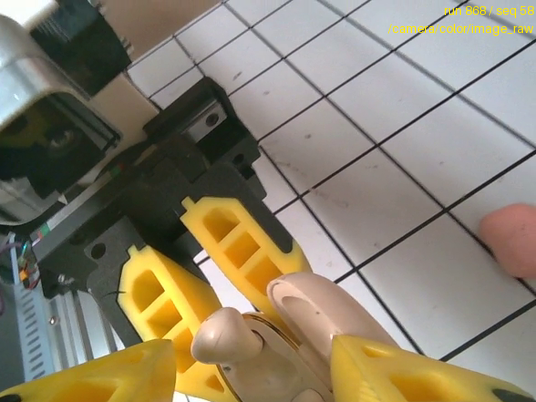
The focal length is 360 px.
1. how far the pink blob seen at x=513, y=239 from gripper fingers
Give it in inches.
Approx. 11.4 in.
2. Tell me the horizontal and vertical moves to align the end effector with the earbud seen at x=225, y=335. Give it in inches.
Left: 0.3 in, then up: 0.2 in.
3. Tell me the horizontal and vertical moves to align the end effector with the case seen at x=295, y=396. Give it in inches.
Right: 0.5 in, then down: 0.6 in.
